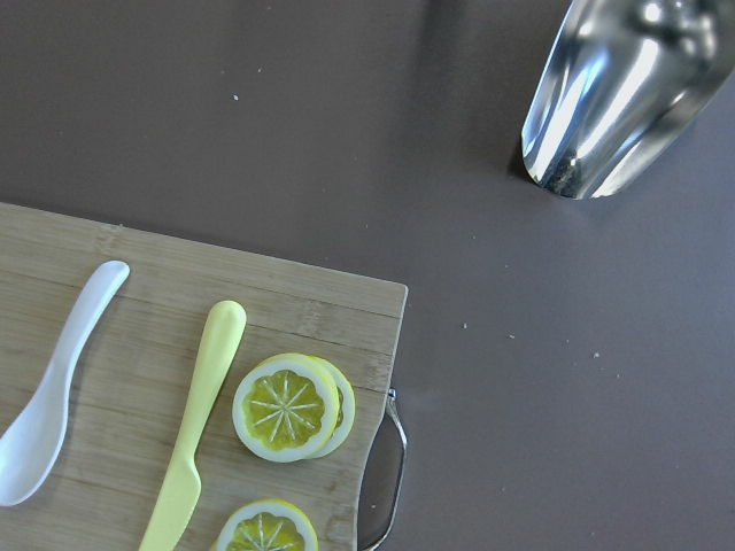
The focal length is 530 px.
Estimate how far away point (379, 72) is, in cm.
33.9
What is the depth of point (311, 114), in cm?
33.9
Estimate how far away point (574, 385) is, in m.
0.321
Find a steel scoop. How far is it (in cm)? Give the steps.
Pixel: (634, 68)
Opposite edges: (533, 99), (709, 99)
Span in the image = 709 - 533 = 176 px
True span ≈ 9.6 cm
Distance from the camera = focal length × true span / span in the image = 530 × 9.6 / 176 = 28.9 cm
